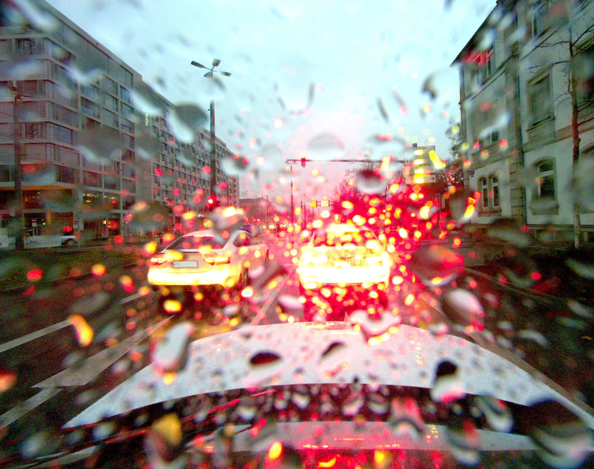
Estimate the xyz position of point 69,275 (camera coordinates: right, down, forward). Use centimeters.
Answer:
(-640, 113, 847)

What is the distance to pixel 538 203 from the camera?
11341mm

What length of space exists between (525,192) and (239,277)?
46.1 feet

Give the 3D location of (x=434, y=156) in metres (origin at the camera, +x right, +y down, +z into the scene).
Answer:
(8.16, -4.58, 15.02)

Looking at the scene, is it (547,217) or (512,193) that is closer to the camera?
(547,217)

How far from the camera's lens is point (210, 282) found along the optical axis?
5.40 metres

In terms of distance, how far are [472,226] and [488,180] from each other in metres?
3.36

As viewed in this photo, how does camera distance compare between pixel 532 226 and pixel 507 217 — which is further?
pixel 507 217

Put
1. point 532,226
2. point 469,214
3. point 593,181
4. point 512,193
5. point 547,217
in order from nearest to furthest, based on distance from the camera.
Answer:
point 593,181
point 547,217
point 532,226
point 512,193
point 469,214

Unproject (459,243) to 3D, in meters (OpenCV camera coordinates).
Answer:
(9.40, 0.53, 14.77)

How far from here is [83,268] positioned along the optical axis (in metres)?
10.3

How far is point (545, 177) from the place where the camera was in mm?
11146

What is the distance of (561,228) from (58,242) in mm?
36946

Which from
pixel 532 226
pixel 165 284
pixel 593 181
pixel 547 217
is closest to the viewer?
pixel 165 284

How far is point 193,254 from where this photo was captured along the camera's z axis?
5495 mm

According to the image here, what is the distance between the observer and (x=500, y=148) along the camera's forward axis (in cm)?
1329

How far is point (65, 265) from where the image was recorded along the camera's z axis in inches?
457

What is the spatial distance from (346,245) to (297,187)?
2555 inches

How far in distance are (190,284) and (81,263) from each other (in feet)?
30.0

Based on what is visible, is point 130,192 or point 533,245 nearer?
point 533,245

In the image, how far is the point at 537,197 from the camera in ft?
37.3

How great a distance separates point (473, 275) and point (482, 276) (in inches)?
16.4

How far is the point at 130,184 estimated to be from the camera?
194ft
